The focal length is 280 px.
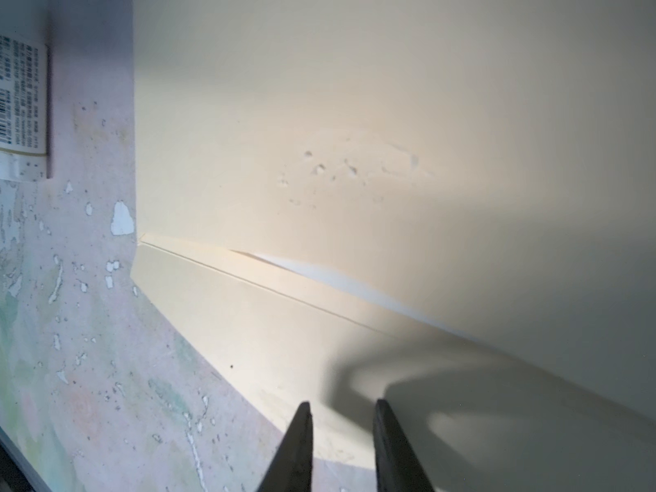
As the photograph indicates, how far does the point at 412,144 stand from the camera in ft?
0.257

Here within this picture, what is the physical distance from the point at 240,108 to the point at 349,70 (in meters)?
0.043

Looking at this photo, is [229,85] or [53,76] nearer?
[229,85]

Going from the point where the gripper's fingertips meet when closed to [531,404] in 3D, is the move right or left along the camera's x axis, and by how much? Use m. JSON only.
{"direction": "right", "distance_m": 0.053}

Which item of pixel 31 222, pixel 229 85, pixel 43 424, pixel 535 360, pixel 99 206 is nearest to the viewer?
pixel 535 360

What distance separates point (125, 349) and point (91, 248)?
0.059 meters

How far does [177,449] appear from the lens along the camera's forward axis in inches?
5.97

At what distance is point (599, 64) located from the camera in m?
0.061

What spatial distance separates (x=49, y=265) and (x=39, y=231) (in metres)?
0.023

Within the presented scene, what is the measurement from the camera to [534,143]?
0.067m

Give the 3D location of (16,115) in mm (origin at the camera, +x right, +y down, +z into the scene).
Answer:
(-168, -66, 161)

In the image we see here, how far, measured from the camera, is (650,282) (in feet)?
0.196

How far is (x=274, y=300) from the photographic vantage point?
109mm

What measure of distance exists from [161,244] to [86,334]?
0.342 ft

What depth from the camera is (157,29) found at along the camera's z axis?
0.408 feet

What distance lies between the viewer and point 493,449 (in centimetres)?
7.8

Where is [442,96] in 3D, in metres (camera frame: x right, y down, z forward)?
(0.031, -0.037, 0.074)

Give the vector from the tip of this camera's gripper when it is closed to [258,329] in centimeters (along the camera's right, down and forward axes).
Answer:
(-3.1, -2.2, 2.3)

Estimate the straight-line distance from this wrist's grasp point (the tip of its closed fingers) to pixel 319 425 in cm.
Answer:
2.0

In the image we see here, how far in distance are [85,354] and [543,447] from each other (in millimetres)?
250

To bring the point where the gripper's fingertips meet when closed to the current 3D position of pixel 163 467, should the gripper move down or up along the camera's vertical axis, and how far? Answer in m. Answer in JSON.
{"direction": "down", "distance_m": 0.066}

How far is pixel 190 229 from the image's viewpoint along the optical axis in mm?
126

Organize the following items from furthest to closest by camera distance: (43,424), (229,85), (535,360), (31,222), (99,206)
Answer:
(43,424) > (31,222) > (99,206) > (229,85) > (535,360)

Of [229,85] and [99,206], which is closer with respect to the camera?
[229,85]

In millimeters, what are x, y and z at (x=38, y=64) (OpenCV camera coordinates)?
(-158, -92, 164)

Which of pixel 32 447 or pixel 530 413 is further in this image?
pixel 32 447
